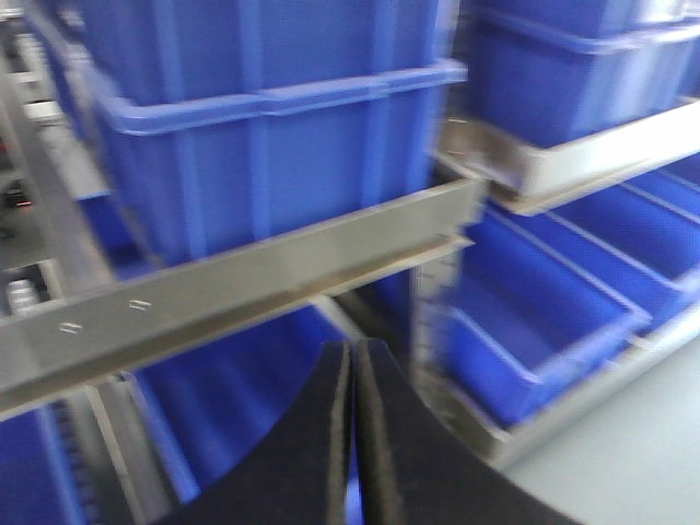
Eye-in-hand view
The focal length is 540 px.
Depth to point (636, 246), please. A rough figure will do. approx. 66 inches
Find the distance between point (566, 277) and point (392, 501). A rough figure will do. approx. 53 inches
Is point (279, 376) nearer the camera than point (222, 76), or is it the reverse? point (222, 76)
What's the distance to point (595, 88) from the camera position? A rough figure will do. approx. 29 inches
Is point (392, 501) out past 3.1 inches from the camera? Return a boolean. false
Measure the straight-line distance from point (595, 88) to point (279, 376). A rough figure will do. approx. 29 inches
